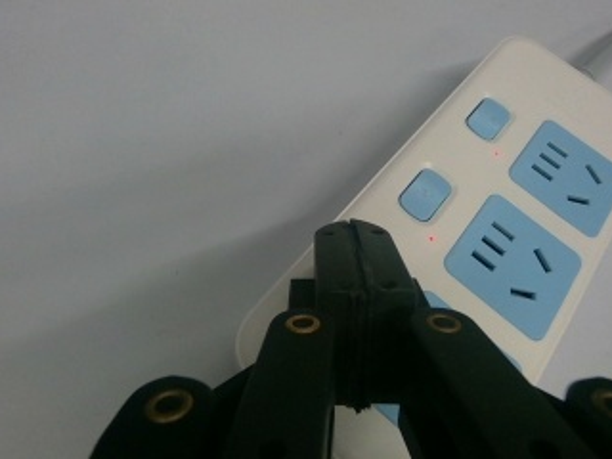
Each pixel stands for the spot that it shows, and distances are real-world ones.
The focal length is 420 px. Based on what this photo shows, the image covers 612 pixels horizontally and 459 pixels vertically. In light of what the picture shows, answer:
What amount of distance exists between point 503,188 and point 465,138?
2.1cm

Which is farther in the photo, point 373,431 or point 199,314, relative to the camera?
point 199,314

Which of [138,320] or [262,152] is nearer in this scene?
[138,320]

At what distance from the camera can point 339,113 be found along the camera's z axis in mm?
171

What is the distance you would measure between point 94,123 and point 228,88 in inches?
2.05

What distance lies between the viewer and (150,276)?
5.31 inches

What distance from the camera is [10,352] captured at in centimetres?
12.1

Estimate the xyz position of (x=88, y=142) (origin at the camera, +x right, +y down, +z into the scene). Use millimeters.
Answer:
(-79, -32, 150)

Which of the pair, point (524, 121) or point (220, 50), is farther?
point (220, 50)

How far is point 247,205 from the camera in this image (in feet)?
0.490

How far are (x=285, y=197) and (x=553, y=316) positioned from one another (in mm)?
93

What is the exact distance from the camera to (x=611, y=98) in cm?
15.6

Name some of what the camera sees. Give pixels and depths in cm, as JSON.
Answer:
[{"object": "power strip", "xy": [515, 180], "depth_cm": 13.3}]

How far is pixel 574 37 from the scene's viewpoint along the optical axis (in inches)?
8.36

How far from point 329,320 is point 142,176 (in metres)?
0.104

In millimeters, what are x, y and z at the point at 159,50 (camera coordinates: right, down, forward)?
(-60, -74, 171)

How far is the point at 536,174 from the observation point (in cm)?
13.6

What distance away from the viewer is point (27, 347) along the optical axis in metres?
0.122
